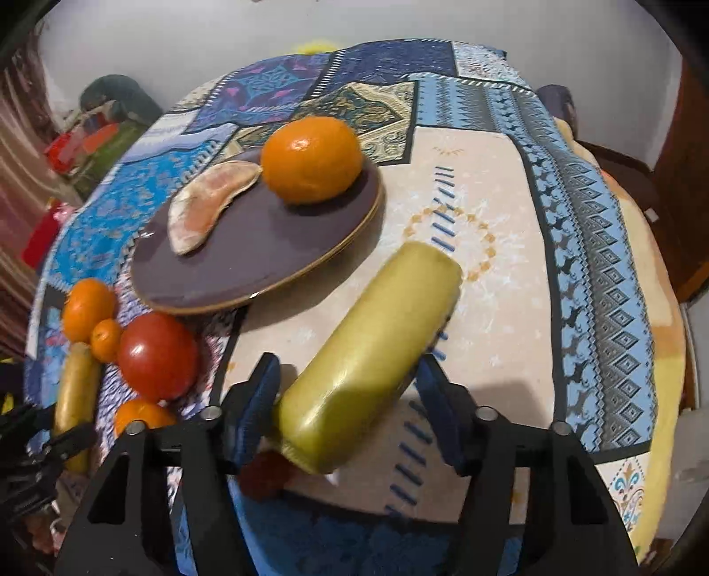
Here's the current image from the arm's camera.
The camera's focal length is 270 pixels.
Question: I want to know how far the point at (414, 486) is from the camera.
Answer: 9.1cm

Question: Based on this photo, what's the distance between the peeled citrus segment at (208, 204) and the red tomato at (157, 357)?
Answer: 12.9cm

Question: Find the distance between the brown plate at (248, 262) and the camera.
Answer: 15.6cm

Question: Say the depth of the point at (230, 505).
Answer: 4.6cm

